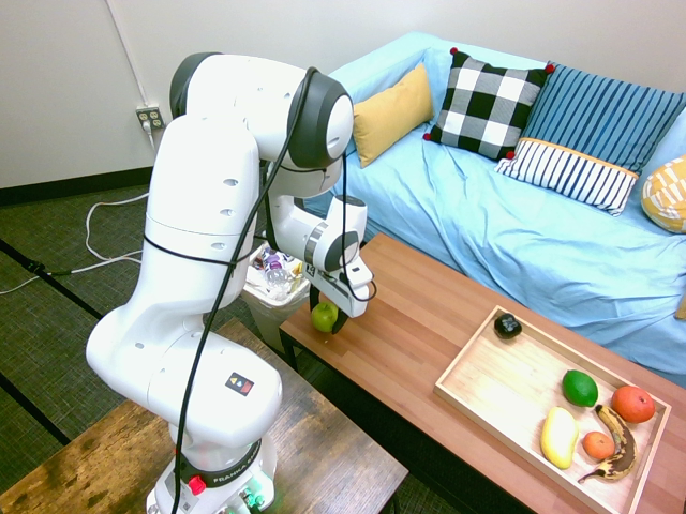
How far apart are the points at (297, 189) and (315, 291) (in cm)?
43.0
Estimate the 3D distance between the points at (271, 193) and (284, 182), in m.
0.073
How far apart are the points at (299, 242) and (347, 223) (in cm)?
10.5
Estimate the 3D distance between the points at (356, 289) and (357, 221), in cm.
15.6
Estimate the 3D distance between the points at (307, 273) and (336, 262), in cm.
24.0
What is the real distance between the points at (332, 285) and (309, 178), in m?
0.401
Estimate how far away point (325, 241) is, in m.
0.822
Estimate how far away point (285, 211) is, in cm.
80.0
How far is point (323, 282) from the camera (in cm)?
101.6
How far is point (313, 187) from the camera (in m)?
0.654
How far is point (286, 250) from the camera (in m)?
0.861
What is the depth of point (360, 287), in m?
0.944
